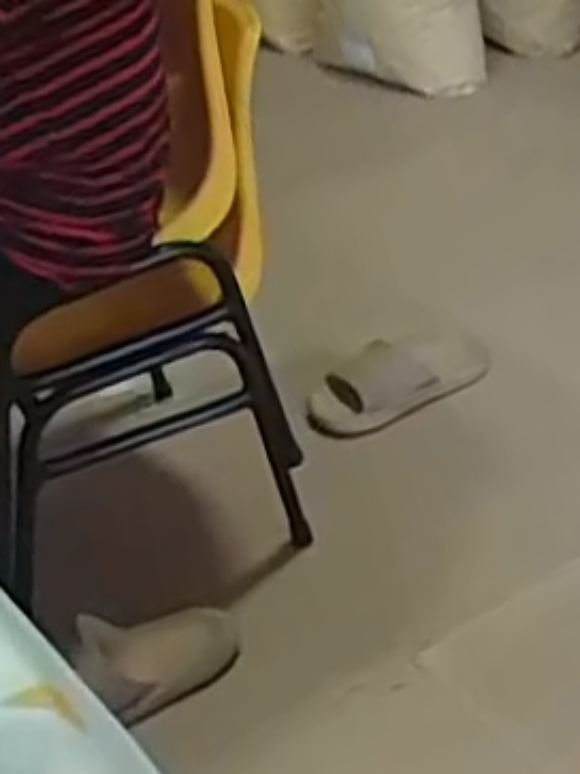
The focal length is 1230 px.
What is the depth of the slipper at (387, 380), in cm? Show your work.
Edge pixels: (308, 420), (475, 338)
Actual span parallel to the image plane ≈ 24.7 cm
Span in pixels = √((475 − 308)² + (420 − 338)²) = 186 px
Depth = focal length × actual span / span in pixels = 1230 × 24.7 / 186 = 163.3 cm
